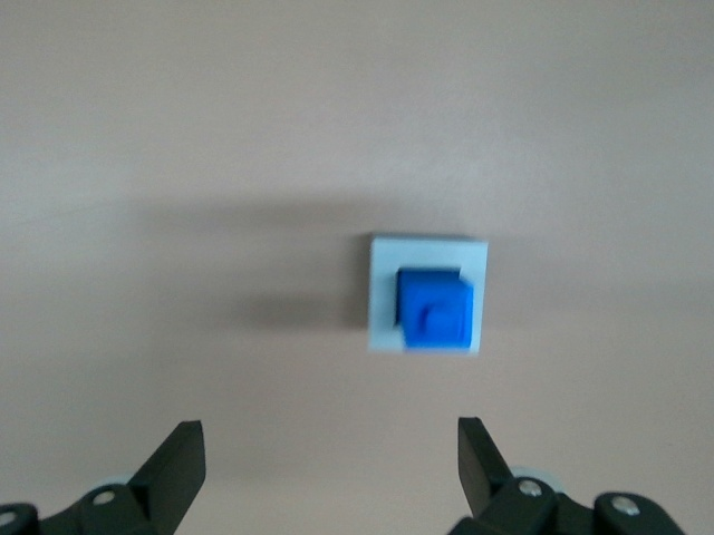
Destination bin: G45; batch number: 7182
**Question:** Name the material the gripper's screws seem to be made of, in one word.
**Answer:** Metal

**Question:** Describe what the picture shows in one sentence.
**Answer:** A dark blue block-like object sits on a light blue square on a plain pale surface, with two black gripper fingers at the bottom edge.

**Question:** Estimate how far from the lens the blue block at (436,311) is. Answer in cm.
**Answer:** 31.6 centimetres.

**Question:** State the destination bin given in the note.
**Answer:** The destination bin is G45.

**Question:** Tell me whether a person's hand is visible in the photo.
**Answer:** No, there is no hand in view.

